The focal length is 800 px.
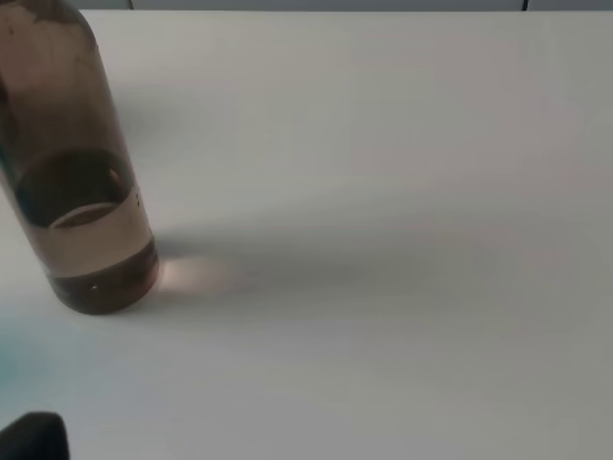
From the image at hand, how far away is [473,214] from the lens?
0.500 meters

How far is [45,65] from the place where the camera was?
35.0 centimetres

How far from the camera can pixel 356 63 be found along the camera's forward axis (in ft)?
2.002

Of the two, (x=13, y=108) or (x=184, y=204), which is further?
(x=184, y=204)

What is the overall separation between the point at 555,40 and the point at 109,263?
387 millimetres

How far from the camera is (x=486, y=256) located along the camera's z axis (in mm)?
476

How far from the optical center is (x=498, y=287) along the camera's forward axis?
460 millimetres

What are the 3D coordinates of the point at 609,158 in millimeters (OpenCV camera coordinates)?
(202, -48, 525)

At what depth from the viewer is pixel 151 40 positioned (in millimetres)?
645

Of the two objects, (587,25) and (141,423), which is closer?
(141,423)

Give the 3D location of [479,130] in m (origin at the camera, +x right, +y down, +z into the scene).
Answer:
(0.121, -0.069, 0.551)

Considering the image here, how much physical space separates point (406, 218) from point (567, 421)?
160 mm

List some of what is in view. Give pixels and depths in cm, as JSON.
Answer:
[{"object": "bottle", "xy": [46, 124], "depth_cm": 36.4}]

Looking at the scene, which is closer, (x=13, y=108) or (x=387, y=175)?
(x=13, y=108)

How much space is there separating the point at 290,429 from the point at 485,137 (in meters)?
0.251

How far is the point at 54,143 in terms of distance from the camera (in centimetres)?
37.2

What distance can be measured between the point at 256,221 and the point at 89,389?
0.142 meters

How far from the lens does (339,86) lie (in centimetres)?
59.3
